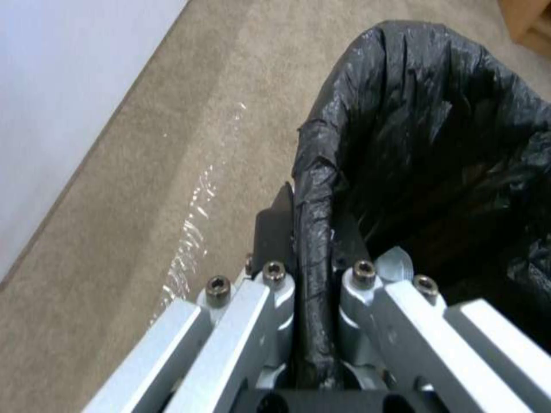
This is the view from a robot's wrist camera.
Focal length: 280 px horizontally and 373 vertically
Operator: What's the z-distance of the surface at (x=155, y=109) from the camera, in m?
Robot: 0.562 m.
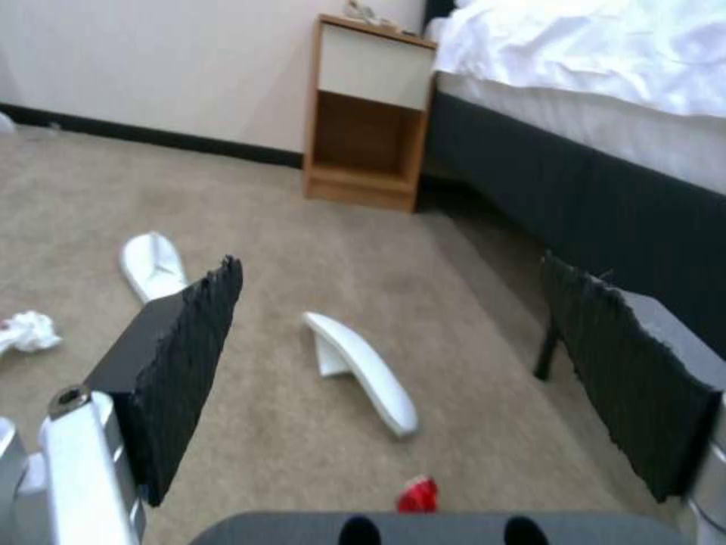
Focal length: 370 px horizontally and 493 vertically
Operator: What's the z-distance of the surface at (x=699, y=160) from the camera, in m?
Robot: 0.442 m.
